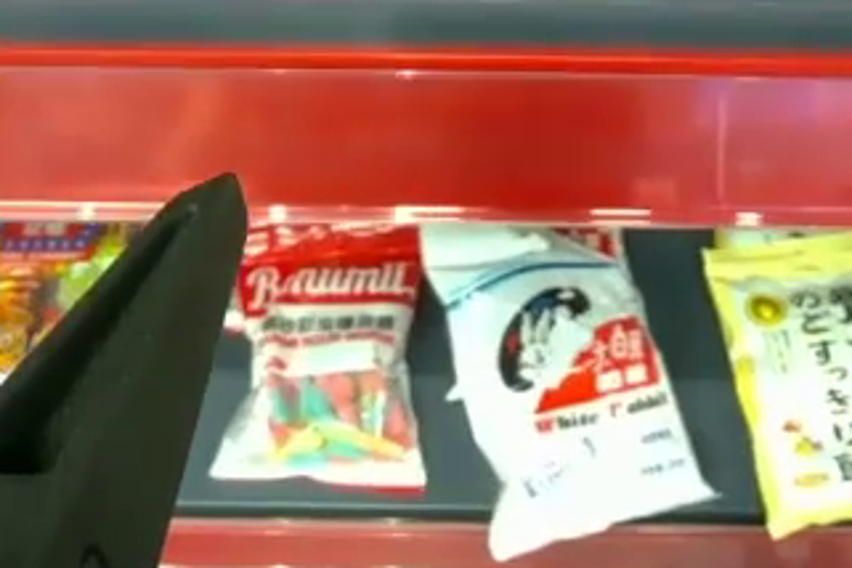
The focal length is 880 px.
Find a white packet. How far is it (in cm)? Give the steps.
Position in the image: (566, 396)
Endpoints: (456, 396), (652, 338)
Size in pixels = √((652 − 456)² + (396 − 338)²) = 204 px
Actual size ≈ 12.4 cm
Distance from the camera = focal length × actual size / size in pixels = 880 × 12.4 / 204 = 53.5 cm
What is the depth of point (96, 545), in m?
0.081
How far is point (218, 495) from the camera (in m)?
0.515
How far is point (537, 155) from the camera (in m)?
0.182
